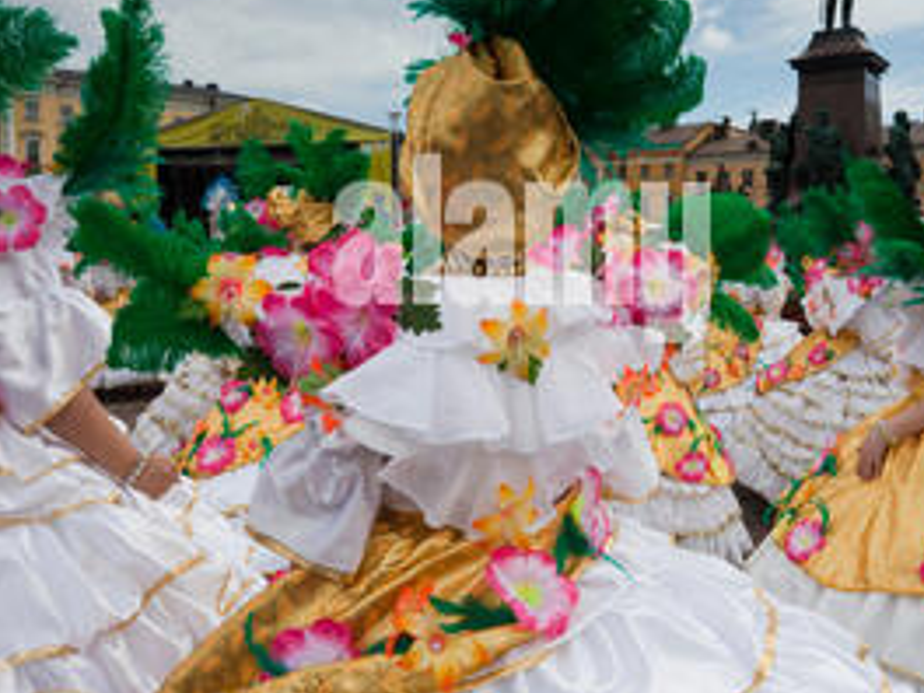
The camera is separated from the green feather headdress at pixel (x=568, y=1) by 115 cm.
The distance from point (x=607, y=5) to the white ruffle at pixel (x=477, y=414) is 51 cm.
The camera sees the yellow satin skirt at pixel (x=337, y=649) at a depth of 109 cm.
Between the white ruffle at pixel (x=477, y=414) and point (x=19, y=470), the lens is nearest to the white ruffle at pixel (x=477, y=414).
